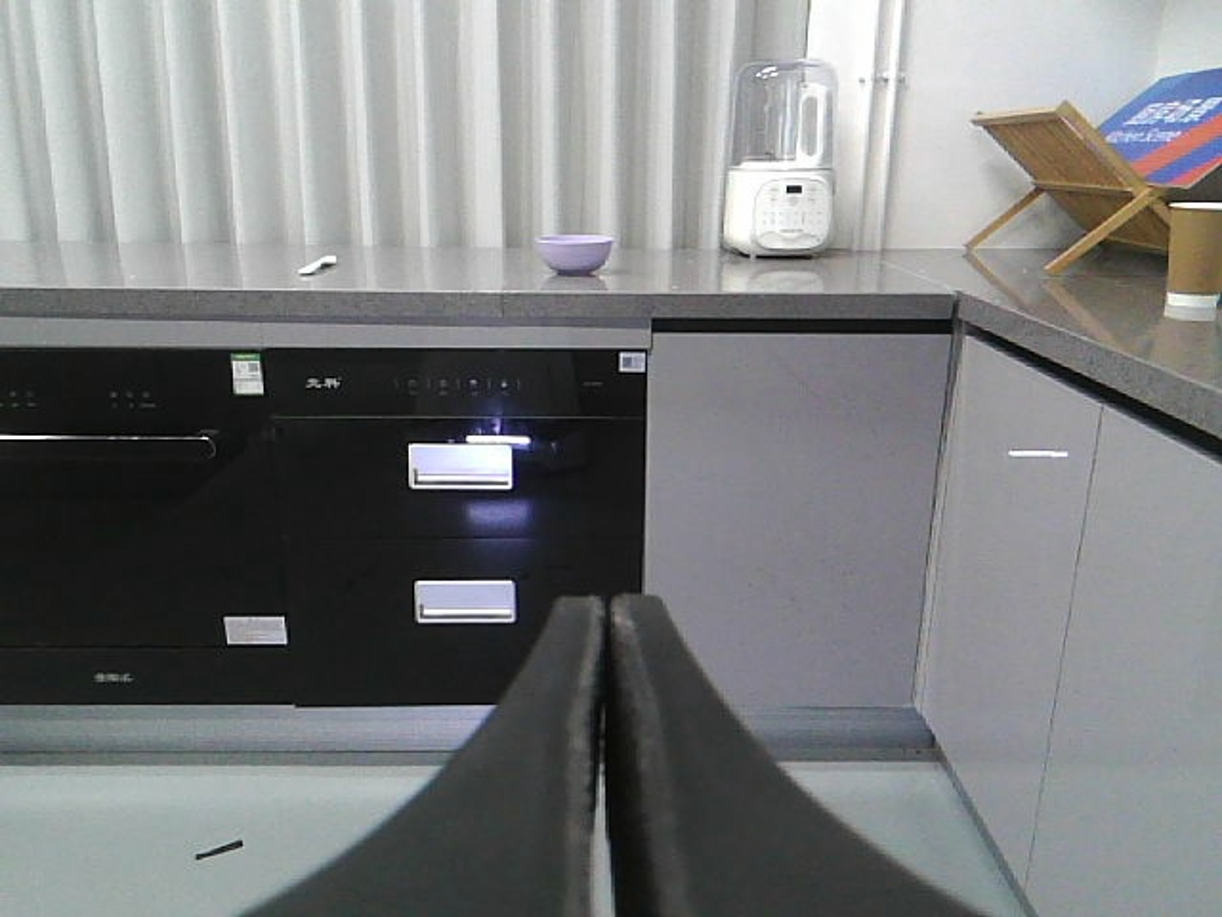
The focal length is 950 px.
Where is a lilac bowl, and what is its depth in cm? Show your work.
Pixel: (579, 256)
Edges: (541, 255), (608, 255)
Span in pixels = 608 − 541 = 67 px
True span ≈ 10.9 cm
Distance from the camera = focal length × true span ÷ span in pixels = 950 × 10.9 ÷ 67 = 154.6 cm
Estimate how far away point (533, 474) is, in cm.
149.7
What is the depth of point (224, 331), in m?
1.421
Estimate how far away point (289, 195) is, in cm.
201.6
